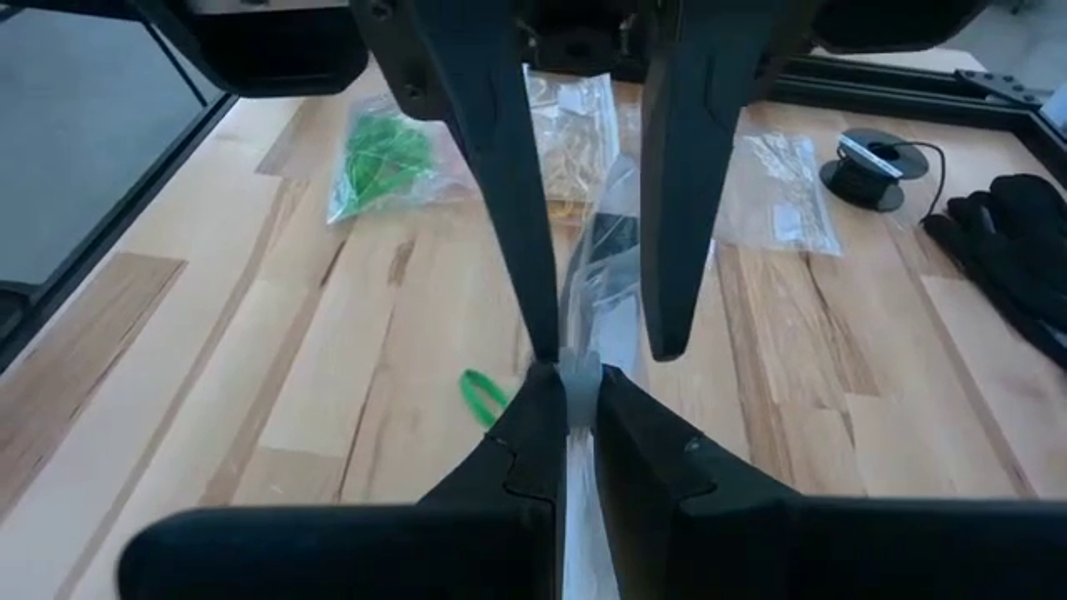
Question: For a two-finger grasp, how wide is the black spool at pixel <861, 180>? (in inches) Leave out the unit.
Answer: 2

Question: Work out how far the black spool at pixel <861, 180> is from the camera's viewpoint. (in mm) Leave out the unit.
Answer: 425

